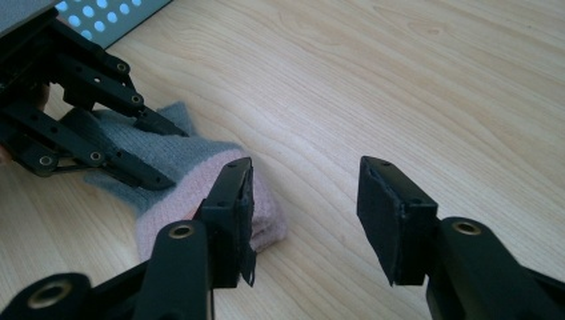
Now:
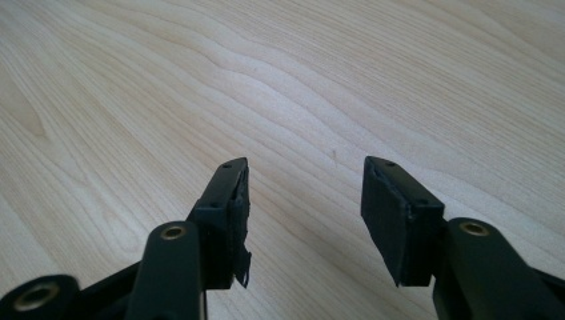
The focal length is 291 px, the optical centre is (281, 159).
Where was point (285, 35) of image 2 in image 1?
[307, 124]
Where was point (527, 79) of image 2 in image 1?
[512, 185]
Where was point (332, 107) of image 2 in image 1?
[343, 195]
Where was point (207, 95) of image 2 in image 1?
hidden
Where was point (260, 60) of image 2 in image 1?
[284, 145]
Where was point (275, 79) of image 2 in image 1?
[296, 163]
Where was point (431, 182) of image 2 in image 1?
hidden
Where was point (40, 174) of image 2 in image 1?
[89, 229]
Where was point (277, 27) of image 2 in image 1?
[301, 115]
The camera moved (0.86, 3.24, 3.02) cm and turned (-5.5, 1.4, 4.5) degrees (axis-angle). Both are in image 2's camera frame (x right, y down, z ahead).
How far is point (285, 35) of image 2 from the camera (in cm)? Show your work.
Same point in image 1: (307, 124)
Lens distortion: small
With the camera's turn undone = (307, 124) rotated by (5.5, -1.4, -4.5) degrees = (296, 94)
Parallax in y = 94 - 35 = 59 px
Pixels from centre = 94 - 159 = -65 px
Depth = (focal length * move down - pixels from centre * move ahead) / parallax = (291 * 3.24 - (-65) * 3.02) / 59 = (942.84 - (-196.3)) / 59 = 1139.14 / 59 = 19.3 cm
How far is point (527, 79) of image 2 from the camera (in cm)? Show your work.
Same point in image 1: (512, 185)
Lens distortion: small
With the camera's turn undone = (512, 185) rotated by (5.5, -1.4, -4.5) degrees = (501, 139)
Parallax in y = 139 - 79 = 60 px
Pixels from centre = 139 - 159 = -20 px
Depth = (focal length * move down - pixels from centre * move ahead) / parallax = (291 * 3.24 - (-20) * 3.02) / 60 = (942.84 - (-60.4)) / 60 = 1003.24 / 60 = 16.7 cm
